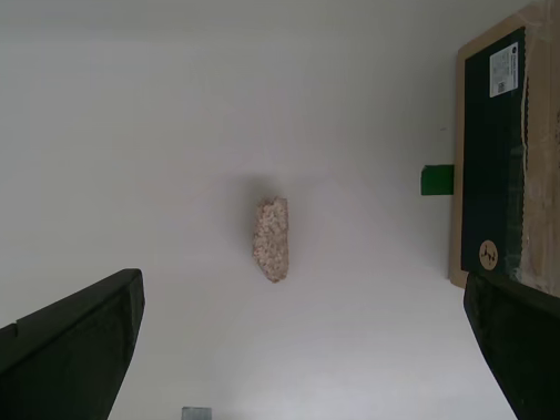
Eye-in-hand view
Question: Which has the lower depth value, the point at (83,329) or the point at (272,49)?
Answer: The point at (83,329)

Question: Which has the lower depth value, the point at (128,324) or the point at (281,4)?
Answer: The point at (128,324)

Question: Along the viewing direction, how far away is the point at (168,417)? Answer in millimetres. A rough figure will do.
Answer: About 351 mm

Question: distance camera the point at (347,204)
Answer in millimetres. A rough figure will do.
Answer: About 367 mm

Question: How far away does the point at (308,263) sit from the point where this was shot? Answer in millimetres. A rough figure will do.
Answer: About 364 mm

